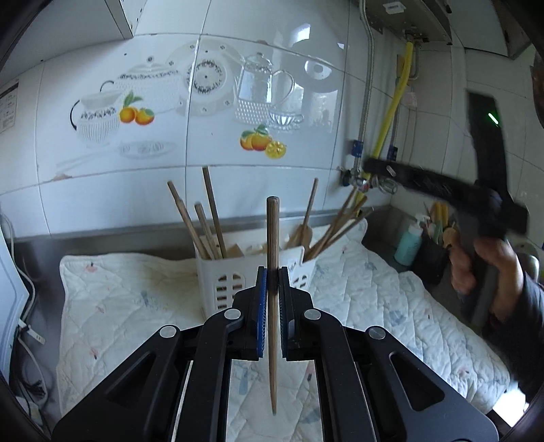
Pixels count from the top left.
- point (335, 268) depth estimate: 49.5 cm
- point (270, 98) distance to camera: 35.3 cm
- point (445, 231)/point (321, 44) closer to camera: point (321, 44)
- deeper object, point (175, 192) vs point (316, 335): point (175, 192)
